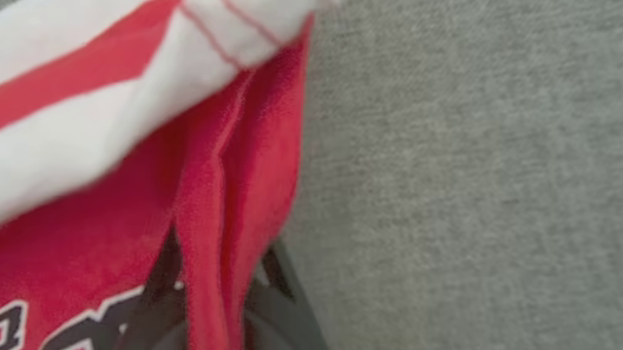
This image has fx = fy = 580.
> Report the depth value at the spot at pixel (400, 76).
about 11.5 centimeters
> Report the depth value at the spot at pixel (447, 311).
about 10.2 centimeters
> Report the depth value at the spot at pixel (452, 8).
about 11.9 centimeters
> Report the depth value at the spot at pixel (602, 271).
about 10.3 centimeters
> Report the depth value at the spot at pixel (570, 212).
about 10.6 centimeters
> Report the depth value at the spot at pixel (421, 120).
about 11.2 centimeters
